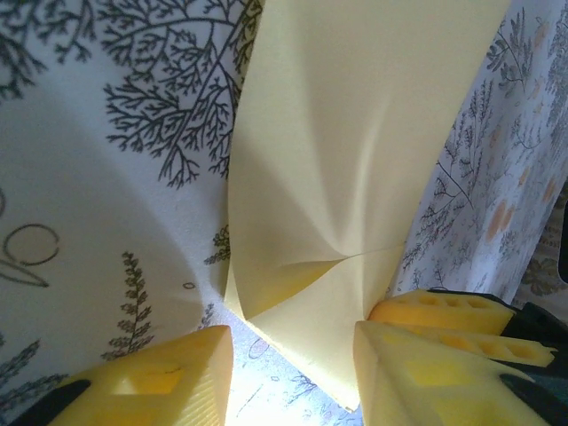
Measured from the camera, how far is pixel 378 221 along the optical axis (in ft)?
0.446

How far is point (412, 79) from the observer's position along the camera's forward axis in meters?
0.116

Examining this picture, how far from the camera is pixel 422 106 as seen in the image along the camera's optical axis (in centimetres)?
12.8

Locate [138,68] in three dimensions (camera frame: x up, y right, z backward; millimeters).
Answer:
(24, -25, -58)

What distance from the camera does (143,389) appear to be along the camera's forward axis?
0.236ft

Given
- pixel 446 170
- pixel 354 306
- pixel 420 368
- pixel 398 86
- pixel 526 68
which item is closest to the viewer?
pixel 420 368

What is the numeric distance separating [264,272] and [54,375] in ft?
0.171

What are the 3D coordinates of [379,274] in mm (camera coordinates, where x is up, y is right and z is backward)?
(-27, 41, -154)

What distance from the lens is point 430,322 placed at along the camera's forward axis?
0.161m

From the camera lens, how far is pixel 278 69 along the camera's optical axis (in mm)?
78

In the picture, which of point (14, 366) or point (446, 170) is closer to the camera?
point (14, 366)

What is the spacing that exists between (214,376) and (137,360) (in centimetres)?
1.7

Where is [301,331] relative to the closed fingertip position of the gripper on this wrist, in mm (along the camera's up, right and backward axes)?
(-7, 3, -27)

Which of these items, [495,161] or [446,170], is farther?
[495,161]

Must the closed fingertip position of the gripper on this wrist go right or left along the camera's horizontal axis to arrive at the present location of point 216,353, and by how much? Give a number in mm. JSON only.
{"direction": "left", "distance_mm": 18}

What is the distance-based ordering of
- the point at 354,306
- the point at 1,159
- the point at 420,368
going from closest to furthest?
the point at 1,159
the point at 420,368
the point at 354,306

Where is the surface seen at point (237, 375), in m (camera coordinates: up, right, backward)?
(-0.050, -0.015, -0.106)

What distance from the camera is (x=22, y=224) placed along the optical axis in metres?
0.054

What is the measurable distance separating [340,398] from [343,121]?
0.411 ft

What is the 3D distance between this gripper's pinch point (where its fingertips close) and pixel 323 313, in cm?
3.6

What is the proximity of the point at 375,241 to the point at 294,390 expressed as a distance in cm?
6.7

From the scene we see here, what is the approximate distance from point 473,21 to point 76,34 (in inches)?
5.64

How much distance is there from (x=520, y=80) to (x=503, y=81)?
31mm

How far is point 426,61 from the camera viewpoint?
11.9 cm

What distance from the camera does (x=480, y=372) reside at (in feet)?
0.210

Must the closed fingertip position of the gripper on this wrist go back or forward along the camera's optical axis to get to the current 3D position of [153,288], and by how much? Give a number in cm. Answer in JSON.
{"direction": "back", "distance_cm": 1.9}

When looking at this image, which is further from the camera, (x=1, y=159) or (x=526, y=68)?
(x=526, y=68)
